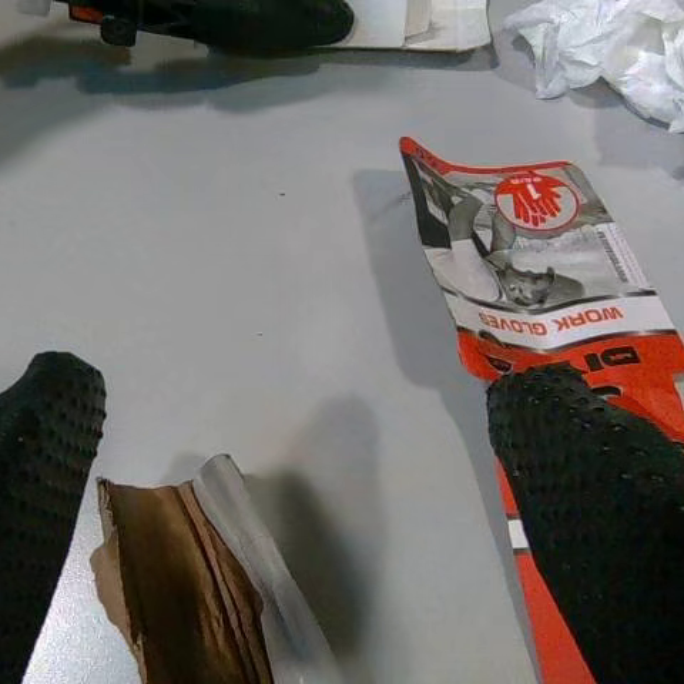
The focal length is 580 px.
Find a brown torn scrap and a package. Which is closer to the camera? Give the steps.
Brown torn scrap: pixel (174, 590), depth ≈ 11.2 cm
Package: pixel (562, 319), depth ≈ 15.3 cm
Compare the depths: 11.2 < 15.3
Answer: brown torn scrap
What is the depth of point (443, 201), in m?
0.173
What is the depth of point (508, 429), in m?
0.092
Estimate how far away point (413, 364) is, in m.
0.152
